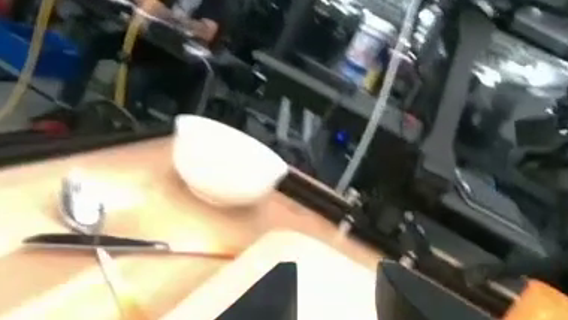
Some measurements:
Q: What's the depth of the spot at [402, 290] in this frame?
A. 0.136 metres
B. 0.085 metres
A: B
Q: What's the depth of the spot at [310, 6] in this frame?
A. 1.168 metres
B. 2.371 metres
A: A
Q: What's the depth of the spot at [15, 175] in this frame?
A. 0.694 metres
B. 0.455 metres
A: B
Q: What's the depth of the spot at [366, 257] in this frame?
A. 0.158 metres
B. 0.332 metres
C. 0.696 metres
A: C
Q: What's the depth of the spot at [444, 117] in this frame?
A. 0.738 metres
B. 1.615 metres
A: A
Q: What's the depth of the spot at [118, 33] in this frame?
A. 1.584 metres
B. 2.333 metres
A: B
